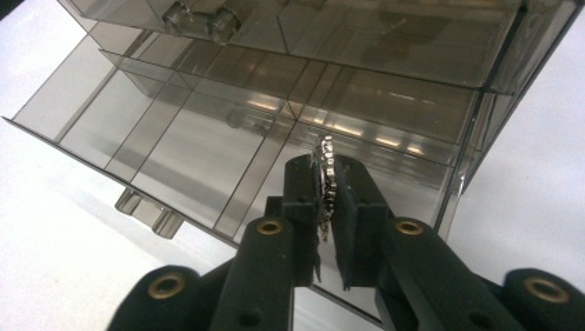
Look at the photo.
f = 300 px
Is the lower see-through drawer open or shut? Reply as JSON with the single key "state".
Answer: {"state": "open"}
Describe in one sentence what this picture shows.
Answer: A black gripper holds a shiny silver, bumpy-edged item over a pulled-out drawer of a see-through, smoky plastic organizer on a white surface.
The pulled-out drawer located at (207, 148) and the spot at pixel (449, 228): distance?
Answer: 0.152 meters
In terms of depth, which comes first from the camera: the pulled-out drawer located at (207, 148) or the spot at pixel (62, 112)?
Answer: the pulled-out drawer located at (207, 148)
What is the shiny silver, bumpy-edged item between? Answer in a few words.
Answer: the black gripper fingers
